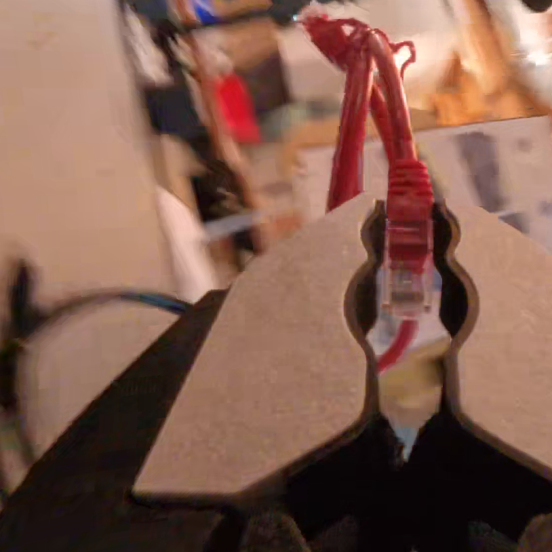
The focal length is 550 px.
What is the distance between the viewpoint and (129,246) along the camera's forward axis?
0.495 m

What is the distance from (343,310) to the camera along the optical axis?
91mm

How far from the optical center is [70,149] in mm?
425

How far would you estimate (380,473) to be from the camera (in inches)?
5.72

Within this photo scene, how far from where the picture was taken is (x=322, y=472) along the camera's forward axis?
7.0 centimetres

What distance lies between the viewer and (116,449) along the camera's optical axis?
77 millimetres

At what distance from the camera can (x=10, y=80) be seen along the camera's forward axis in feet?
1.174

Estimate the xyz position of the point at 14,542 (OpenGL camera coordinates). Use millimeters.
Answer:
(-26, -28, -70)

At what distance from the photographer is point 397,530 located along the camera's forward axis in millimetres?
186

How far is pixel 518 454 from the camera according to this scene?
2.52 inches
